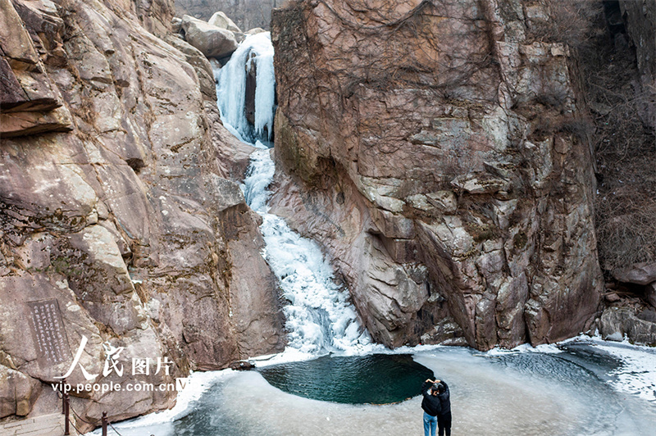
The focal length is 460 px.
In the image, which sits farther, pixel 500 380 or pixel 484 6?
pixel 484 6

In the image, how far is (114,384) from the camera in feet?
28.1

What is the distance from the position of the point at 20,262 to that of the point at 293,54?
1204 centimetres

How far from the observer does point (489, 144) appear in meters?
14.4

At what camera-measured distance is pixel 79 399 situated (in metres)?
8.18

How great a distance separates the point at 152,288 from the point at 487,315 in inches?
362

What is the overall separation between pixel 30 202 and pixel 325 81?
1025 cm

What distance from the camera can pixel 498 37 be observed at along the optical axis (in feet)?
48.2

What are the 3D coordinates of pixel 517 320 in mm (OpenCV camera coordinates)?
(5653, 3065, 13797)

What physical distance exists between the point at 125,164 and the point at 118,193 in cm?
93

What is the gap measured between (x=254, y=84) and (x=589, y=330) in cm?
1889

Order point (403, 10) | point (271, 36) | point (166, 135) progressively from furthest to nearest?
point (271, 36), point (403, 10), point (166, 135)

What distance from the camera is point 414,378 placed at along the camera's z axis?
1136cm

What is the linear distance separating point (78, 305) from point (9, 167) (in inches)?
111

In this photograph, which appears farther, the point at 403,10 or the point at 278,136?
the point at 278,136

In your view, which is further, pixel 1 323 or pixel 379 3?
pixel 379 3

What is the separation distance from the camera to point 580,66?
1602 cm

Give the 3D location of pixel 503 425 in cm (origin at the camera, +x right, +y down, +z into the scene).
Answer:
(332, 393, 875)

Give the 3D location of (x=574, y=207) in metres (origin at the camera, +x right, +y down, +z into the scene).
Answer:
(7.70, -0.32, 14.47)

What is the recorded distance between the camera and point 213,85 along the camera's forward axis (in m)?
22.6

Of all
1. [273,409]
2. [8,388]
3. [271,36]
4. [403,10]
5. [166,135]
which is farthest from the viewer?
[271,36]

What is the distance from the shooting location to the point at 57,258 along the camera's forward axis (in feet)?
28.5

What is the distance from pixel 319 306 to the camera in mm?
14414
